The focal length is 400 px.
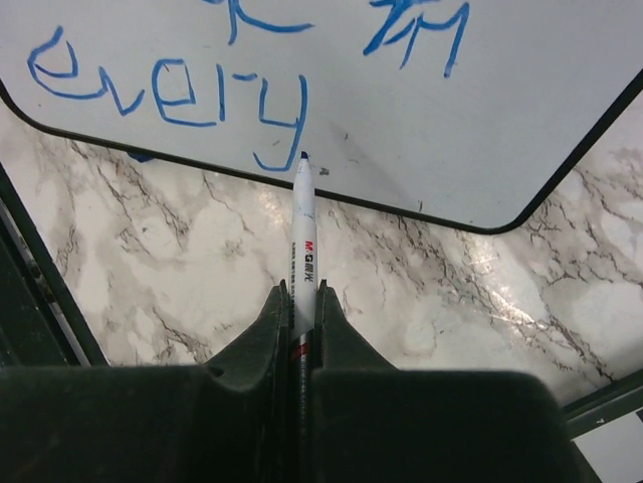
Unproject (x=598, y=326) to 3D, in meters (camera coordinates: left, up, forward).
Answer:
(-0.162, -0.049, 0.231)

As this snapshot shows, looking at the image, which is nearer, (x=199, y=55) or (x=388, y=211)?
(x=199, y=55)

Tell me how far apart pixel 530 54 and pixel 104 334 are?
0.33 m

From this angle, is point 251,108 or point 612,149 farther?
point 612,149

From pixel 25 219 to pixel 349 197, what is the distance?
0.27 metres

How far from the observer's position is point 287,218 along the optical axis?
0.26m

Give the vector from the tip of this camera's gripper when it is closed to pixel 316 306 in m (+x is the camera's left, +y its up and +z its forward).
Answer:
(-0.004, 0.001, -0.031)

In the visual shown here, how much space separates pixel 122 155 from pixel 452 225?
23.5 cm

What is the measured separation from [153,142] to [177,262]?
0.10 m

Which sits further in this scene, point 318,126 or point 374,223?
point 374,223

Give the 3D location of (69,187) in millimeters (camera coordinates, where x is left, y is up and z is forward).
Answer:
(194, 43, 298)

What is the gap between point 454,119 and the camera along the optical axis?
6.94 inches

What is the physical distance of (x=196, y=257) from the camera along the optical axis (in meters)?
0.28

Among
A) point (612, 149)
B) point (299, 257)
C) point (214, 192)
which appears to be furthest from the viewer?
point (214, 192)

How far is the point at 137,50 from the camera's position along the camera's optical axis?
0.18 metres

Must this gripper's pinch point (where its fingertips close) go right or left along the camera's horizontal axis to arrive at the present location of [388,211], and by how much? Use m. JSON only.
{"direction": "right", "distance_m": 0.044}

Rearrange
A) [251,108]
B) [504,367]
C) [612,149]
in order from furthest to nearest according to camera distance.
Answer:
[504,367], [612,149], [251,108]

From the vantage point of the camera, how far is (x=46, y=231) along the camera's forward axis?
307 millimetres

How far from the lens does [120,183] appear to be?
288 mm

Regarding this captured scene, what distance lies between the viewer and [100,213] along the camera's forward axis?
295 millimetres

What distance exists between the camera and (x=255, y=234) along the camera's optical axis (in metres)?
0.27

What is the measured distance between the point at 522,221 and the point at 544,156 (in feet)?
0.15

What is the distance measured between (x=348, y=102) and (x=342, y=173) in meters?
0.04

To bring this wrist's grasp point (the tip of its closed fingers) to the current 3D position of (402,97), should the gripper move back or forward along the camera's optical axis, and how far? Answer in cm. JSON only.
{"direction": "forward", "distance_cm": 2.4}

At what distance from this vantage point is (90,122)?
0.21 metres

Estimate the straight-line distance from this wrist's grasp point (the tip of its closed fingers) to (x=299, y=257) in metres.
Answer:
0.02

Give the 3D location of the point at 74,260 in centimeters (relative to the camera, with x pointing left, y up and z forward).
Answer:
(19.4, -1.3, 30.4)
